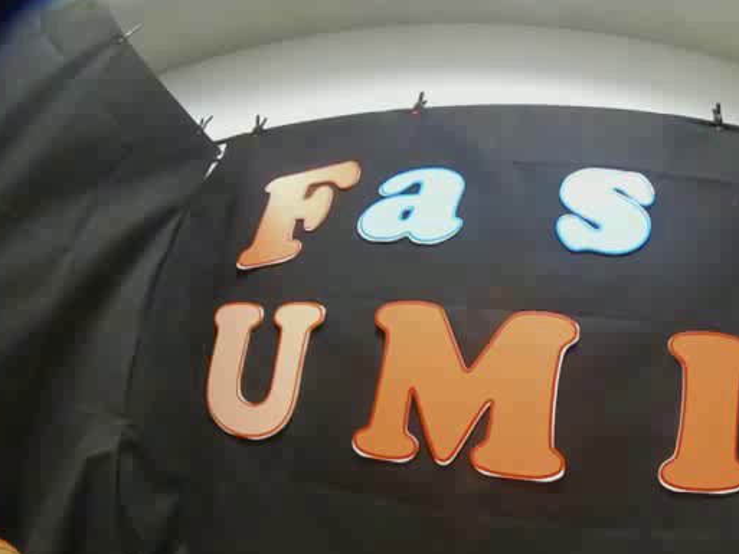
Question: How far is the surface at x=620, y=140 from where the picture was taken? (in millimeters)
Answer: Close to 1013 mm.

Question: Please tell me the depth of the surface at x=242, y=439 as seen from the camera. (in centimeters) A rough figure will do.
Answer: The camera is 94 cm from the surface at x=242, y=439.

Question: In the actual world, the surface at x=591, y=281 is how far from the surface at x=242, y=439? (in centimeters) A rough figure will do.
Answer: Looks like 79 cm.

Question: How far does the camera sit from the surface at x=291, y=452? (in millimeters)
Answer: Maybe 865 mm.

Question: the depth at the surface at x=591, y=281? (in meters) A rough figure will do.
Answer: The surface at x=591, y=281 sits about 0.81 m away.

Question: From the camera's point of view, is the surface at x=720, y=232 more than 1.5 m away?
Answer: no

